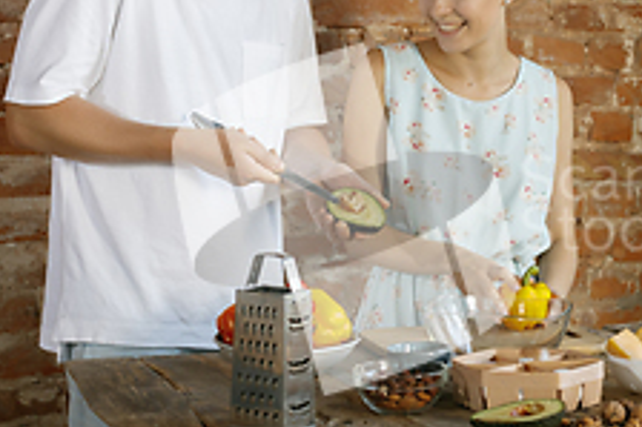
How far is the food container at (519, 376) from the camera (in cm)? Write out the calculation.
Edges: (451, 377), (604, 379)
True size ≈ 22.3 cm
Size in the image = sqrt((604 - 451)^2 + (379 - 377)^2) = 153 px
Focal length ≈ 1200 px
Depth = focal length * true size / size in the image = 1200 * 22.3 / 153 = 174.9 cm
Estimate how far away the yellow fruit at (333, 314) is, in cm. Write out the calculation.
Edges: (321, 288), (321, 348)
True size ≈ 9.4 cm
Size in the image = 348 - 288 = 60 px
Depth = focal length * true size / size in the image = 1200 * 9.4 / 60 = 188.0 cm
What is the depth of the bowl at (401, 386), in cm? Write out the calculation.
Edges: (353, 375), (447, 375)
True size ≈ 13.9 cm
Size in the image = 447 - 353 = 94 px
Depth = focal length * true size / size in the image = 1200 * 13.9 / 94 = 177.4 cm
